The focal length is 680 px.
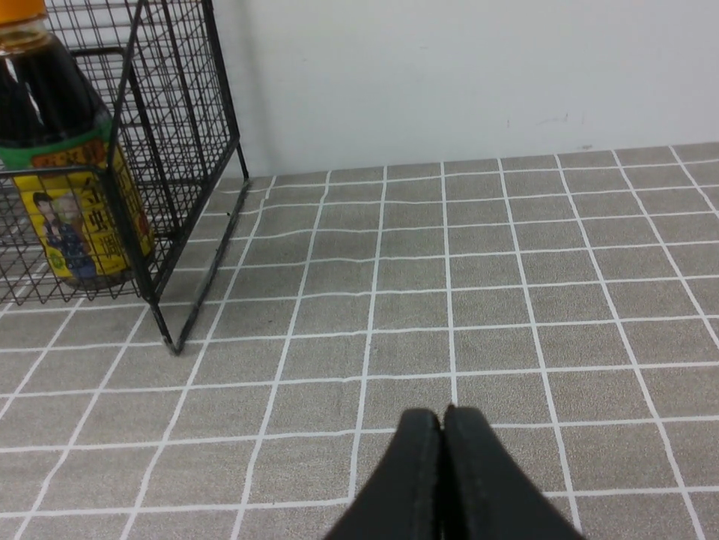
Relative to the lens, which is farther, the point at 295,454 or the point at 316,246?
the point at 316,246

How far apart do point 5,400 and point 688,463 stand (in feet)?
1.159

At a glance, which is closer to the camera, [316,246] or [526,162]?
[316,246]

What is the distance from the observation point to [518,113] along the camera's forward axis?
22.06 inches

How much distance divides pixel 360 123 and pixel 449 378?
0.932 feet

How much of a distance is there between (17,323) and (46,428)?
4.34 inches

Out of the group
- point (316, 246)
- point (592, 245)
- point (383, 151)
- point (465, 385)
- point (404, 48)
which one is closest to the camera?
point (465, 385)

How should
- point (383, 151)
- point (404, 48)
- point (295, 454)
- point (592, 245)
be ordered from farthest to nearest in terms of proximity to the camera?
point (383, 151) → point (404, 48) → point (592, 245) → point (295, 454)

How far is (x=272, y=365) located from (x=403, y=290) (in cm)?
9.9

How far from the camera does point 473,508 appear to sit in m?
0.081

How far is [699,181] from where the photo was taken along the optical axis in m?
0.512

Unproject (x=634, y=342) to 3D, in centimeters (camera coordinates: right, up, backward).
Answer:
(15.3, -4.0, -36.8)

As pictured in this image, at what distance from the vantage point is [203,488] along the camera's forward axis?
321mm

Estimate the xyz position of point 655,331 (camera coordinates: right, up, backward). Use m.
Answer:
(0.168, -0.035, -0.373)

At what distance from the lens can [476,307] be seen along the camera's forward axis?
41.0 cm

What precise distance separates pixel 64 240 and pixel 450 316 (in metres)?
0.215

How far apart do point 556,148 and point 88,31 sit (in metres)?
0.382

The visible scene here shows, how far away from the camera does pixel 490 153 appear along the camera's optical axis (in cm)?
58.3

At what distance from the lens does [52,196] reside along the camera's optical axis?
1.163ft

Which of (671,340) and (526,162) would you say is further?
(526,162)

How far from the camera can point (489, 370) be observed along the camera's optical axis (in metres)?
0.363

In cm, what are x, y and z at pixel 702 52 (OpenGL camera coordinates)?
(27.0, 17.1, -51.9)

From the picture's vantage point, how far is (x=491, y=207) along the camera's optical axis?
1.678 feet
